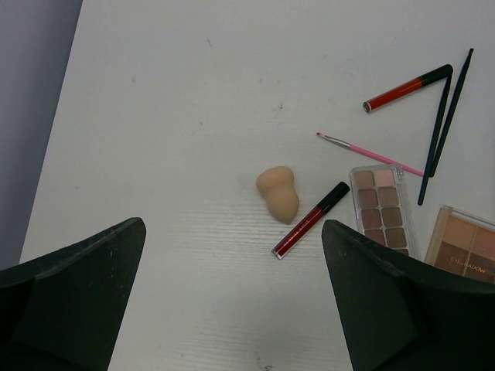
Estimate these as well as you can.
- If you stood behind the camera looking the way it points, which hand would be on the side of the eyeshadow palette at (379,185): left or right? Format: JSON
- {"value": "right"}
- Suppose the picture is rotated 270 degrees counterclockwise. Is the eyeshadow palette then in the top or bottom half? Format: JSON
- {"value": "bottom"}
